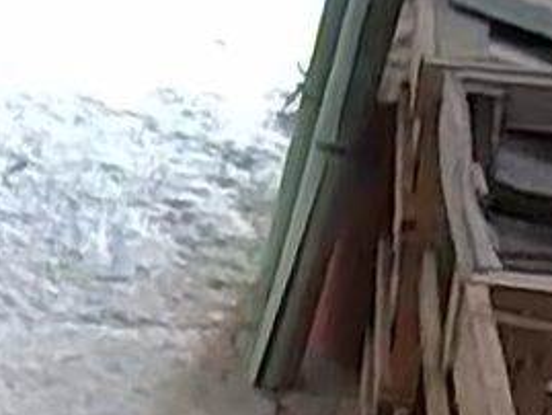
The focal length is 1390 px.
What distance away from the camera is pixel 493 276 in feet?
4.256

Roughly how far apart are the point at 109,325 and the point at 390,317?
34.56 inches

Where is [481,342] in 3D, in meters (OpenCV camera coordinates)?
(0.190, 0.125, 1.329)

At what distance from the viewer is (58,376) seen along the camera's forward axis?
97.60 inches

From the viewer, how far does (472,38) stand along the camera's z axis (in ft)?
6.768

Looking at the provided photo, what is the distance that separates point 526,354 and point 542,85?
0.554 m

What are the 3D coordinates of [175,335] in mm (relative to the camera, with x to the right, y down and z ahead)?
(-194, 247, 2675)

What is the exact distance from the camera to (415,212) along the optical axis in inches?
72.63

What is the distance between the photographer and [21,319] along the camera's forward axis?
265.9cm

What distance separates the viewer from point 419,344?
1947 millimetres

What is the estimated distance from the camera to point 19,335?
2.599 meters

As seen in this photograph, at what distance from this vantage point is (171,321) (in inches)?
106.51

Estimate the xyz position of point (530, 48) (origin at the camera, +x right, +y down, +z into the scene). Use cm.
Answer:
(33.2, -21.0, 185.9)

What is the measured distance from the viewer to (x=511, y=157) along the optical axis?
188.5cm
